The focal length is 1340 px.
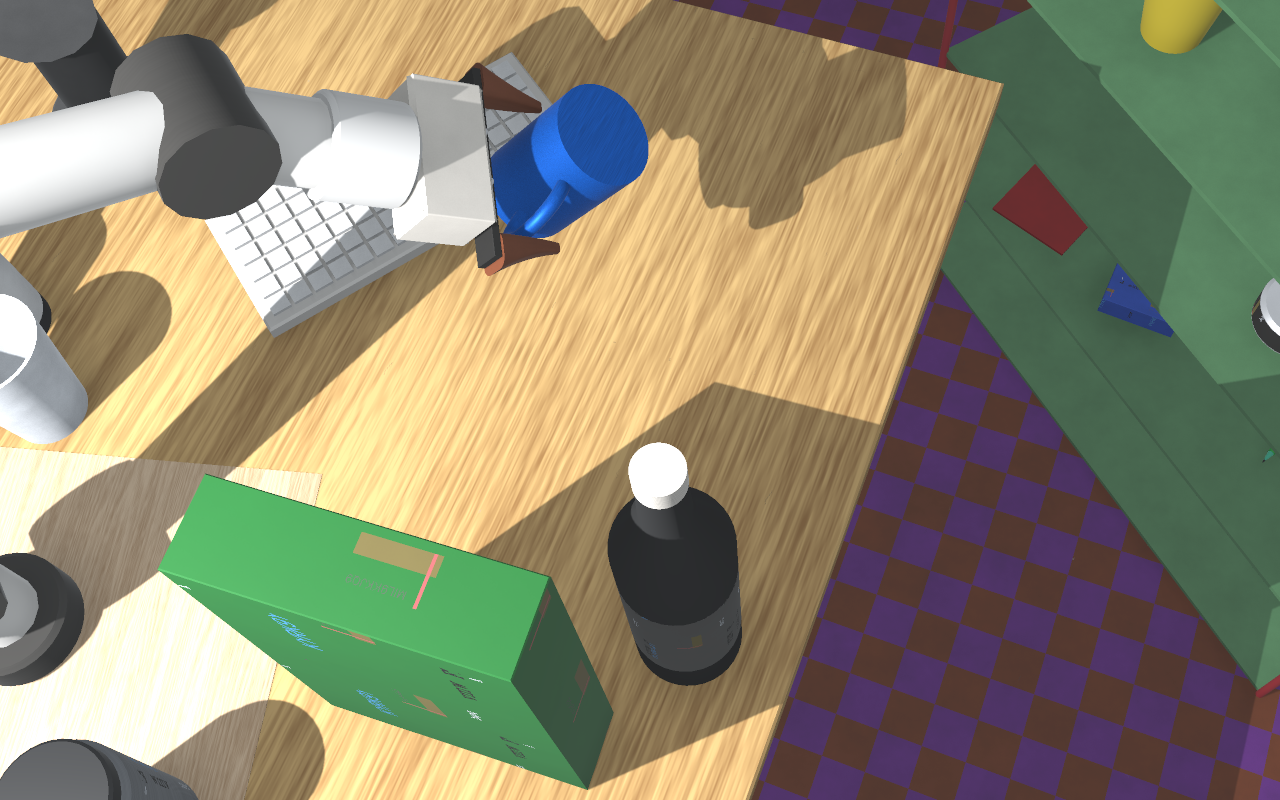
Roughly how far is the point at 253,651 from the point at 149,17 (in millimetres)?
629

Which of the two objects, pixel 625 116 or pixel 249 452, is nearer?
pixel 625 116

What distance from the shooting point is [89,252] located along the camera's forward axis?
3.724ft

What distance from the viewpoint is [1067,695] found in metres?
1.567

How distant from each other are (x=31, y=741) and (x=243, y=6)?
0.675m

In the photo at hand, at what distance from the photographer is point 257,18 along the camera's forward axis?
1233 mm

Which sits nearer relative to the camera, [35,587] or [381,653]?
[381,653]

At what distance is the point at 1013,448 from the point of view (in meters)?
1.706

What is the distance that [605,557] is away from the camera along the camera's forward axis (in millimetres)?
979

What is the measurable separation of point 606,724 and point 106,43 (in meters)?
0.674

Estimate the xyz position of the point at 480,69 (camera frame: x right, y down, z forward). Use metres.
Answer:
(-0.104, -0.216, 0.874)

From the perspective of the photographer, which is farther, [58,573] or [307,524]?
[58,573]

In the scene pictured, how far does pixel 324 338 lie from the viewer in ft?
3.540

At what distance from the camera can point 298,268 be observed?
3.588ft

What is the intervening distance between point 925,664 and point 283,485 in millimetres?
875

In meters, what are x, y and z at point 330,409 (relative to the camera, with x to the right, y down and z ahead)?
(-0.243, 0.007, 1.051)

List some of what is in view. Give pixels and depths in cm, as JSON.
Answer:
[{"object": "box", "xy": [398, 626], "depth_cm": 65.1}, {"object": "mug", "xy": [568, 161], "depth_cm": 85.3}]

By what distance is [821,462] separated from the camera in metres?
0.997
